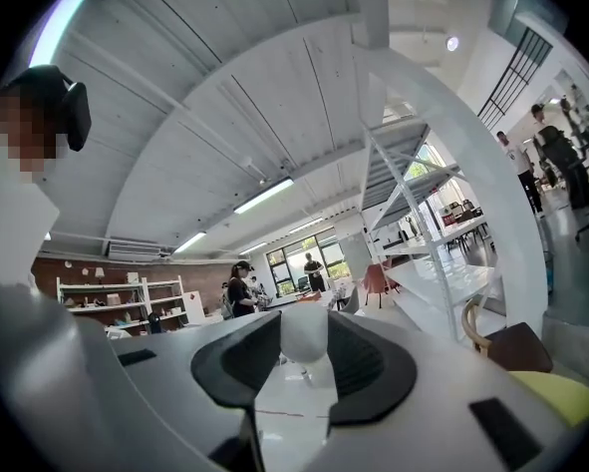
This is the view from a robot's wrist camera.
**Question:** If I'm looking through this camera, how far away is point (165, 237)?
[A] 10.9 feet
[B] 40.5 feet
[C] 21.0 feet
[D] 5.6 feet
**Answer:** A

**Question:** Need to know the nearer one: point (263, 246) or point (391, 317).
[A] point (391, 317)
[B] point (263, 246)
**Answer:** A

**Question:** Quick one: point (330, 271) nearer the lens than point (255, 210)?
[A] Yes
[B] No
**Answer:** B

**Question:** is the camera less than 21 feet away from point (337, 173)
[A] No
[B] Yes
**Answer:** B

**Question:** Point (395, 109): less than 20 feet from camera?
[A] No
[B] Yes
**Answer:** B

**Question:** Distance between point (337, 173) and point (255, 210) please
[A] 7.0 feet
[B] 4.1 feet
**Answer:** A

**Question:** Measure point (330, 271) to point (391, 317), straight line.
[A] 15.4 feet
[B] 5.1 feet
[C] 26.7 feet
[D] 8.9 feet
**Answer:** D

